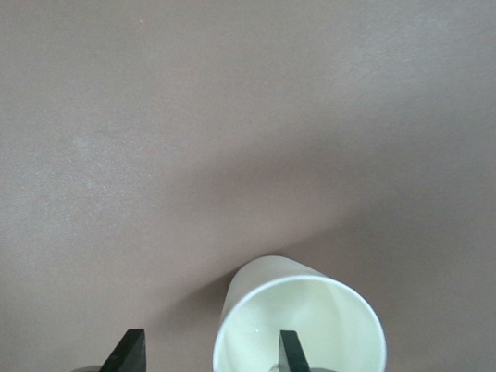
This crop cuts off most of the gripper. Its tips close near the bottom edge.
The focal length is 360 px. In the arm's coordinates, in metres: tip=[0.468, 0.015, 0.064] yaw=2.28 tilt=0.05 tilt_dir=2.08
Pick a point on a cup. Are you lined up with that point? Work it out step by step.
Cup: pixel (277, 293)
Where the gripper would land: (210, 358)
Error right in the picture: about 0.043 m
Error up in the picture: about 0.007 m
Picture right, in the arm's axes = (cos(yaw), sin(yaw)) = (cos(2.28), sin(2.28)) = (-0.651, 0.759)
Picture up, in the arm's axes = (-sin(yaw), cos(yaw)) = (-0.759, -0.651)
Move = error right * picture right + error up * picture up = 0.043 * (-0.651, 0.759) + 0.007 * (-0.759, -0.651) = (-0.033, 0.028) m
Target = tip + move = (0.468, 0.015) + (-0.033, 0.028) = (0.435, 0.043) m
Length of the move = sqrt((-0.033)^2 + 0.028^2) = 0.043 m
Lined up (within 0.02 m)? 0.043 >= 0.02, so no
